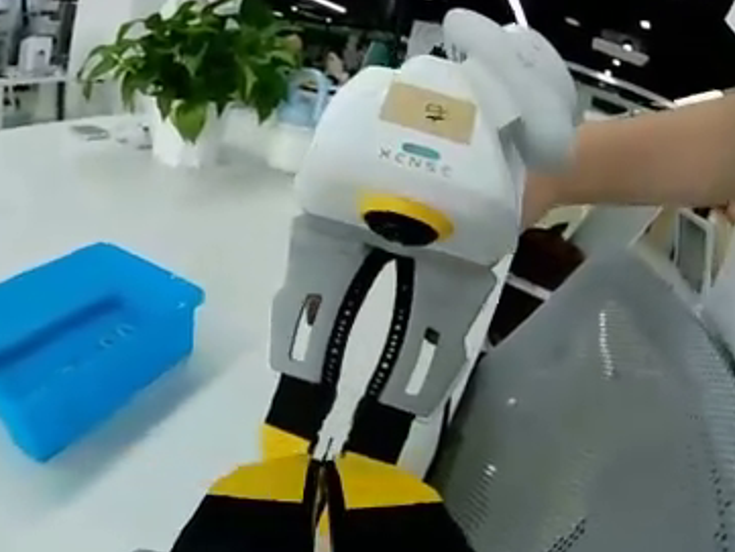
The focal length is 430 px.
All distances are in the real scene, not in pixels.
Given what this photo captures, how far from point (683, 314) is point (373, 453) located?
0.684 feet

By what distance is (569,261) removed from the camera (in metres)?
1.005

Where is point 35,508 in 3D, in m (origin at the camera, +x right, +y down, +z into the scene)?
(-0.172, 0.131, 0.154)

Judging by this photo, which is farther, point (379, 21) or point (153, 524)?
point (379, 21)

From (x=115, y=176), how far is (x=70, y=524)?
0.610 metres

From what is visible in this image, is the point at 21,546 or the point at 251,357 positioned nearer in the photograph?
the point at 21,546

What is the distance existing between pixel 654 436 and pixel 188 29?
753mm

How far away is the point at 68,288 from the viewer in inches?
11.20

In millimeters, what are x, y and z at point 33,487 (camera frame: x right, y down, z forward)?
(-181, 124, 163)

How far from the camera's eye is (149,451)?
8.69 inches

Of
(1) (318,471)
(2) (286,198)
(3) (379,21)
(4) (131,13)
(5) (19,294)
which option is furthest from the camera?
(4) (131,13)

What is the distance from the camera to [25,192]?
48.0 centimetres

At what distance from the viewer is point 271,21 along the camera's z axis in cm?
64.9

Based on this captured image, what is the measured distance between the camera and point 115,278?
0.323 m

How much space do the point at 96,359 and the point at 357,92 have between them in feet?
0.669

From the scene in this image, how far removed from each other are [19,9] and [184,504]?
508.0 centimetres

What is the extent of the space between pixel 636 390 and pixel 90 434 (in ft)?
1.090

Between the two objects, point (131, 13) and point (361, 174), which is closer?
point (361, 174)

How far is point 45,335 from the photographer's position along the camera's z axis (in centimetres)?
26.3

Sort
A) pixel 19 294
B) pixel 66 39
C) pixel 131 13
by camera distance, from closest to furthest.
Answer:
1. pixel 19 294
2. pixel 131 13
3. pixel 66 39

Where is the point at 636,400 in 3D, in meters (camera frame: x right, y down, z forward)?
(0.160, 0.075, 0.210)

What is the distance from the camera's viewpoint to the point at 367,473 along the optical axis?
0.100 meters

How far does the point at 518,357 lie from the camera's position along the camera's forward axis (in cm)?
34.3
